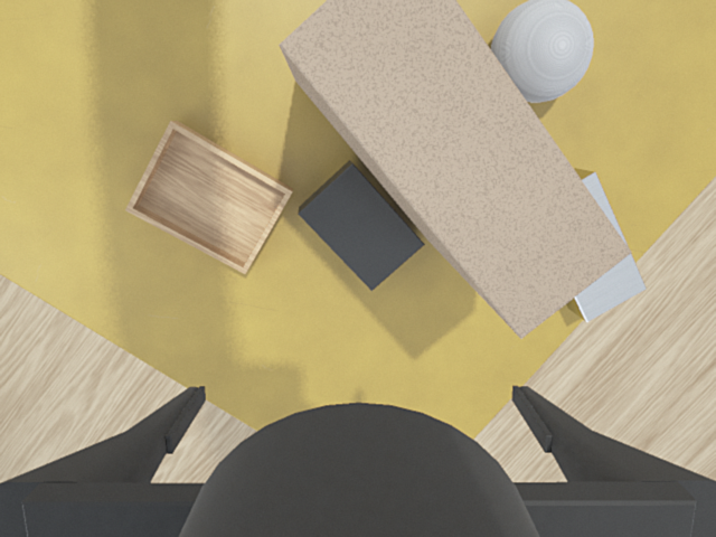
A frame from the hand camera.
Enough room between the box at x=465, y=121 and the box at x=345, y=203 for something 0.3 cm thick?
Yep.

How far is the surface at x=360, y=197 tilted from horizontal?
About 0°.

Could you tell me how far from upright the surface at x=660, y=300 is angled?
About 90°.

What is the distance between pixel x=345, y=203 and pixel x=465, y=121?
About 17.9 cm.

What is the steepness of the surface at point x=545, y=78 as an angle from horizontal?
About 38°.

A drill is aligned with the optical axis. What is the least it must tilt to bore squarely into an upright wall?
About 73°.

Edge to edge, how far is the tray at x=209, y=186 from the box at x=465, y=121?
About 5.4 cm.

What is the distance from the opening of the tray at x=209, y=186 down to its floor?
About 1.5 cm.

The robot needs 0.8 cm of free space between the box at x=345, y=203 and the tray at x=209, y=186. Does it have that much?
Yep.

